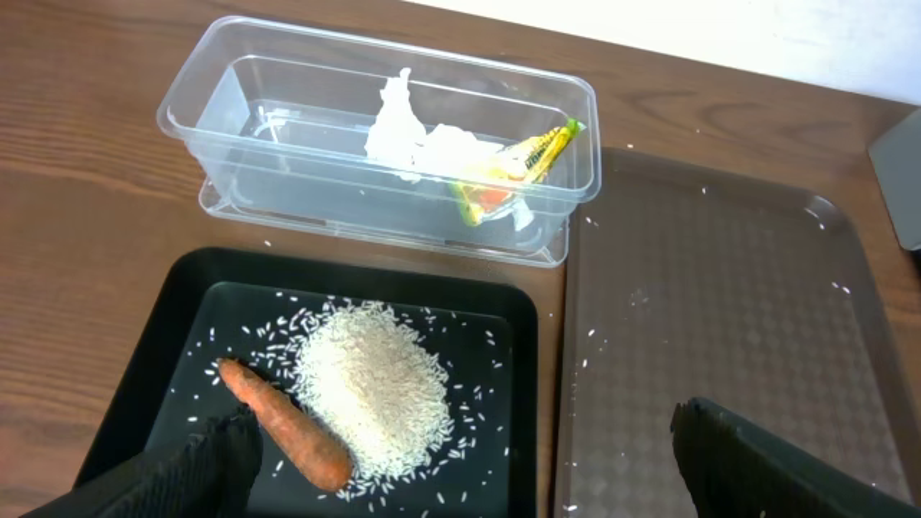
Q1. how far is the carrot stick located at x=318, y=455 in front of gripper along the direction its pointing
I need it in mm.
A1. 142 mm in the pointing direction.

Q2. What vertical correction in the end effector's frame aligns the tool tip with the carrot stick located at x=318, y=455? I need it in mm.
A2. Move 173 mm down.

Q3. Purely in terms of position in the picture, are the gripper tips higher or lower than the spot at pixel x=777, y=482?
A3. In the picture, the gripper tips appear higher than the spot at pixel x=777, y=482.

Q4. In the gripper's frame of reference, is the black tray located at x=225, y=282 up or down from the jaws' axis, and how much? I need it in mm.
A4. It's 109 mm down in the gripper's frame.

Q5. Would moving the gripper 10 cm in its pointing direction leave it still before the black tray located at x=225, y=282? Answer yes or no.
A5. yes

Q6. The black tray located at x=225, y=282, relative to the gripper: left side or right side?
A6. I'd say left.

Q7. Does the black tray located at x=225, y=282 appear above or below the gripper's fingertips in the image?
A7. In the image, the black tray located at x=225, y=282 is above the gripper's fingertips.

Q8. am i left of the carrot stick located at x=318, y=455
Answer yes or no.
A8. no

